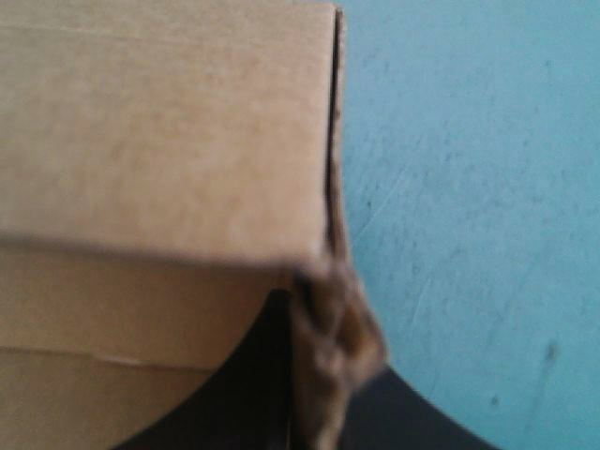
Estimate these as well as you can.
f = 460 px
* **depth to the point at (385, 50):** 22.2 centimetres
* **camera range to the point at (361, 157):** 22.3 centimetres
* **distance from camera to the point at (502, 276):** 22.4 centimetres
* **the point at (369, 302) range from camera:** 22.2 centimetres
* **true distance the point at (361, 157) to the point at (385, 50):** 5.3 centimetres
